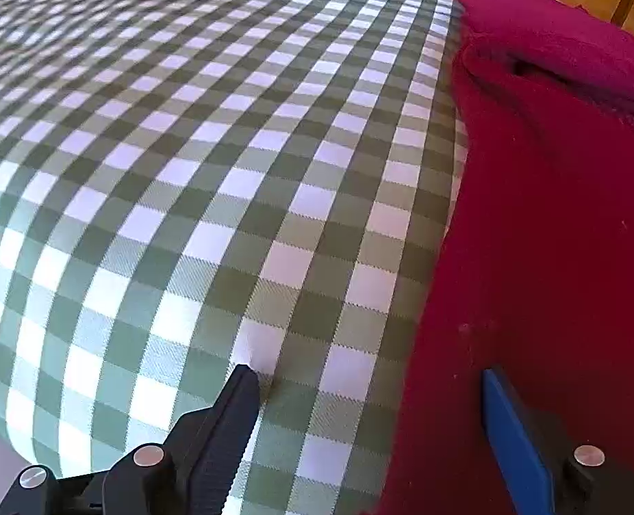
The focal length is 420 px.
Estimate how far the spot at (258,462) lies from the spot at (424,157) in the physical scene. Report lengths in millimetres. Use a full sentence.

Taking depth into account, the spot at (424,157) and the spot at (258,462) are 145mm apart.

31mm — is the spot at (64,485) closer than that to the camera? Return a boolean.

False

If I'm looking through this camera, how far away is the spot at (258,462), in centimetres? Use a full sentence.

Measured from the camera, the spot at (258,462) is 11.7cm away.

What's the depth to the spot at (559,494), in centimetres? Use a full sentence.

The camera sees the spot at (559,494) at a depth of 6.2cm.

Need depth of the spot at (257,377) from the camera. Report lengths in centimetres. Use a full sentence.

The spot at (257,377) sits 11.9cm from the camera.

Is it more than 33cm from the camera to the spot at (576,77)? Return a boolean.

False

